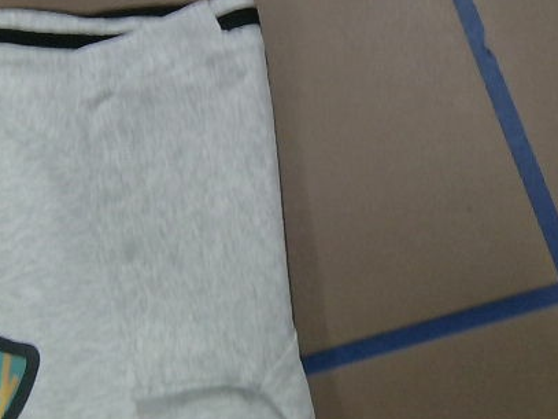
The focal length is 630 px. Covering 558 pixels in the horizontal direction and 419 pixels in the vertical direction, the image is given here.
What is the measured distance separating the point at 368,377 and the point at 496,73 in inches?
6.64

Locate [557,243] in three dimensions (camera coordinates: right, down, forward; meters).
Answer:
(0.133, 0.016, 0.300)

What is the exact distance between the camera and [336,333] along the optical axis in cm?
31.5

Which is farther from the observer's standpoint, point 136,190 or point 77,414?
point 136,190

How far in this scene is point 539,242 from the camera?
0.302 meters

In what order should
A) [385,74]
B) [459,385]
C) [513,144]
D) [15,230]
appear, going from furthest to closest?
[15,230], [385,74], [513,144], [459,385]

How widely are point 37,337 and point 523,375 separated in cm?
25.1

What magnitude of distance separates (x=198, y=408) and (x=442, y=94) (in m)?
0.204

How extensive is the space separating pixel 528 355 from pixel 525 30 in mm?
166

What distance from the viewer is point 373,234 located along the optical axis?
32.1 centimetres

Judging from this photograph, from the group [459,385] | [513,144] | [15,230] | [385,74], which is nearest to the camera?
[459,385]

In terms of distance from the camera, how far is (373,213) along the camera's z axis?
0.324m

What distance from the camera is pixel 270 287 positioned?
323mm

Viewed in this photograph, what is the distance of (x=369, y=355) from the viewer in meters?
0.308

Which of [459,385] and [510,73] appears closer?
[459,385]

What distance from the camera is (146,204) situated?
35.3cm

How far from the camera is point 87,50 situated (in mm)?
385

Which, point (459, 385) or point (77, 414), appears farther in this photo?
point (77, 414)

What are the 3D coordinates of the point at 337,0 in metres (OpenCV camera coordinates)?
(0.033, -0.118, 0.359)

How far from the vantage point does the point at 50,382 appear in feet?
1.114

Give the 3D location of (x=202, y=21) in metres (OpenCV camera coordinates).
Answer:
(-0.043, -0.106, 0.361)

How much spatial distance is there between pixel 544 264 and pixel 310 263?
4.51 inches

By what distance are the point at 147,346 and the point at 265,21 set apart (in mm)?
193
